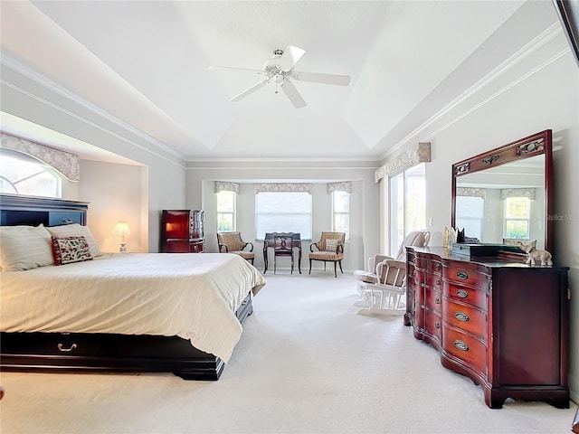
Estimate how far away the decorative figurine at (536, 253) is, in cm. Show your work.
Edge pixels: (519, 241), (552, 264)
True size ≈ 27.6 cm
Size in the image = √((552 − 519)² + (264 − 241)²) = 40 px
Focal length ≈ 300 px
Distance from the camera = focal length × true size ÷ size in the image = 300 × 27.6 ÷ 40 = 207.0 cm
